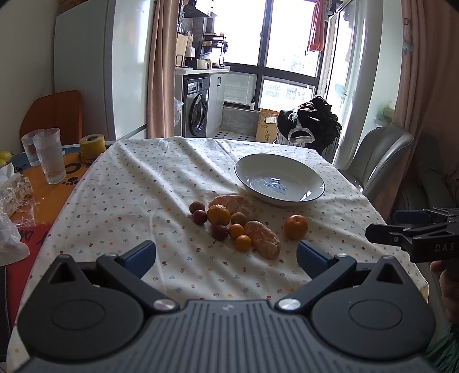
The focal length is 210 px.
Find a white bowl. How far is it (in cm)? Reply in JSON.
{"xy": [279, 180], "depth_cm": 50.7}
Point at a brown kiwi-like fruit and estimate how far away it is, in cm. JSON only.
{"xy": [238, 218], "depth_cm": 35.9}
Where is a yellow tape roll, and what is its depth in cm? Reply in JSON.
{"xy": [91, 145], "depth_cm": 50.9}
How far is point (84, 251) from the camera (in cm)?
27.4
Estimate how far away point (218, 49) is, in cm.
245.5
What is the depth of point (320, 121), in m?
1.248
